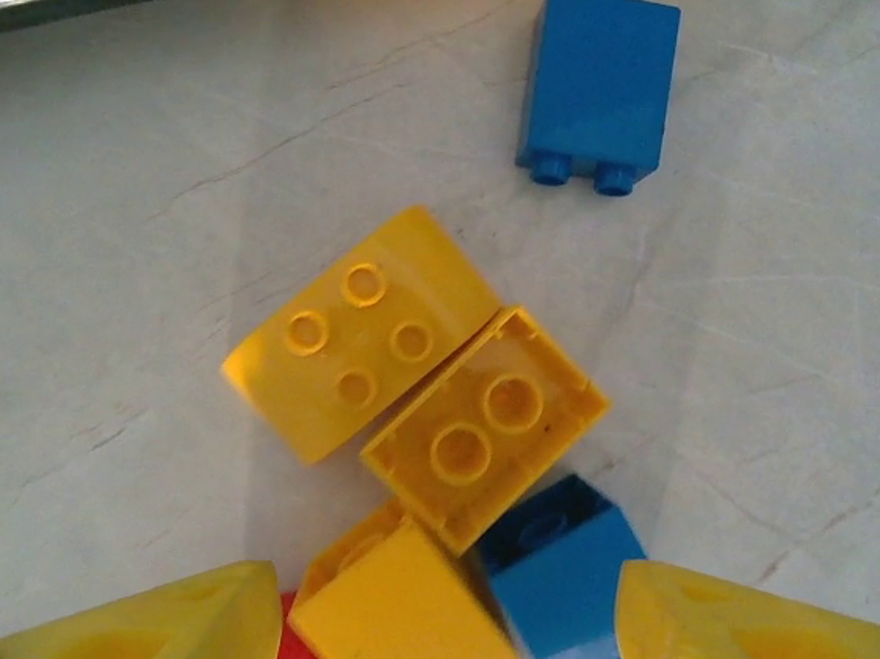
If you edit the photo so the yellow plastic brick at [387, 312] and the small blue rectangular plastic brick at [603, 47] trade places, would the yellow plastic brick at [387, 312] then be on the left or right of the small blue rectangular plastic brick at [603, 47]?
Right.

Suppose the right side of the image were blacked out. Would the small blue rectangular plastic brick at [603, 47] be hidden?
Yes.

